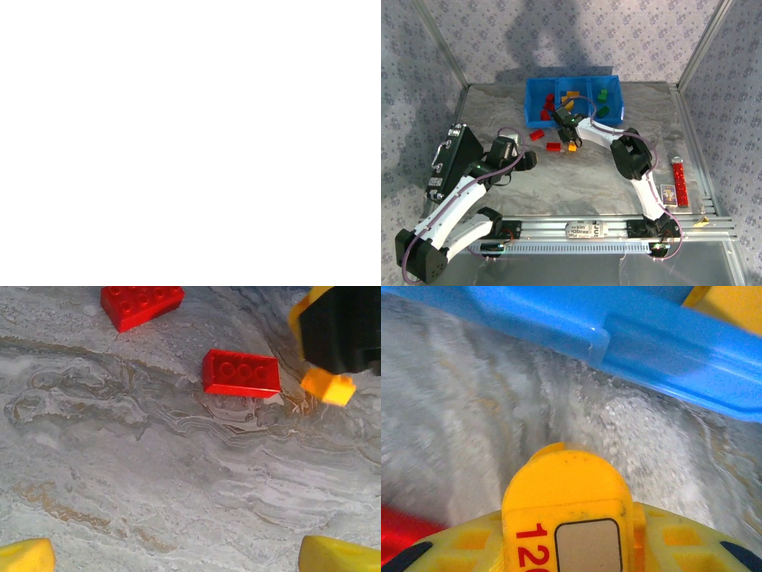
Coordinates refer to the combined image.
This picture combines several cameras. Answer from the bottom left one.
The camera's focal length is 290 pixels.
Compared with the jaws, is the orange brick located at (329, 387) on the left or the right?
Easy: right.

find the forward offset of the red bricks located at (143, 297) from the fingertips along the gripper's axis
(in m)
About 0.193 m along the axis.

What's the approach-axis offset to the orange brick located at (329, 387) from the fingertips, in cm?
The orange brick located at (329, 387) is 17.8 cm ahead.

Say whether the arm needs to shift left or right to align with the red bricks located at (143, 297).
Left.

